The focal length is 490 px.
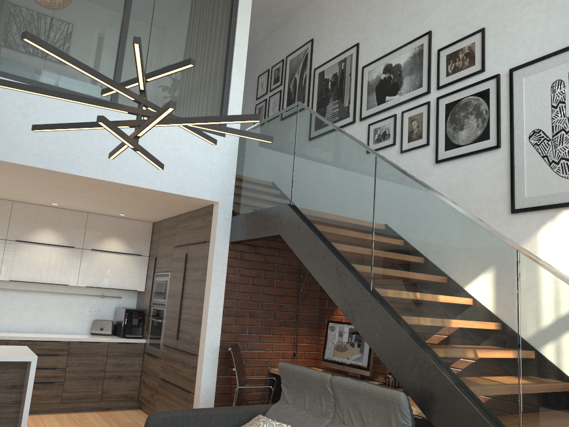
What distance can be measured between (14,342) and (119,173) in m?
2.54

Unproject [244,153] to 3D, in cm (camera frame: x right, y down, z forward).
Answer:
(-43, -63, 524)

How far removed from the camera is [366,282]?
3342mm

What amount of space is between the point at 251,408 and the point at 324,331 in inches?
78.3

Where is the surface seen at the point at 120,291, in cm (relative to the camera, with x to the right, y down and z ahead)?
(-226, 106, 677)

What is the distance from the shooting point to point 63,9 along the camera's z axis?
4.50 m

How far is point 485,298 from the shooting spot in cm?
257

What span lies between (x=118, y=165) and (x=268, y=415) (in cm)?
258

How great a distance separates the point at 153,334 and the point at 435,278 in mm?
5229

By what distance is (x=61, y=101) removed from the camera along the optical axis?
435 cm

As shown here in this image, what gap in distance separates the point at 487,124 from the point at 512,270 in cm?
199

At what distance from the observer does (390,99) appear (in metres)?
5.14

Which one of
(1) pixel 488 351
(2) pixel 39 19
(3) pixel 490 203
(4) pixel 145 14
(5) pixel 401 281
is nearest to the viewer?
(1) pixel 488 351

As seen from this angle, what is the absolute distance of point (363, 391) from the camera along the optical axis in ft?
9.60

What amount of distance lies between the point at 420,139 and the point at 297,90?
2538mm

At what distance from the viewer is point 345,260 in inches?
140

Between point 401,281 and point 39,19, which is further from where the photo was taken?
point 39,19

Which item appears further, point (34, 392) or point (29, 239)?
point (29, 239)

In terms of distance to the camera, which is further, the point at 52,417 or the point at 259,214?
the point at 52,417

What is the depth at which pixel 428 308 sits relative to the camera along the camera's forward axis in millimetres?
2871

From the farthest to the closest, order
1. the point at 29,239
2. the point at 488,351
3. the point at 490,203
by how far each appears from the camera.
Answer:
the point at 29,239 > the point at 490,203 > the point at 488,351

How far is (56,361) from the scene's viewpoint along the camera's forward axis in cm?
572

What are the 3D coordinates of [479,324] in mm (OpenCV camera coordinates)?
(1019, 581, 2571)
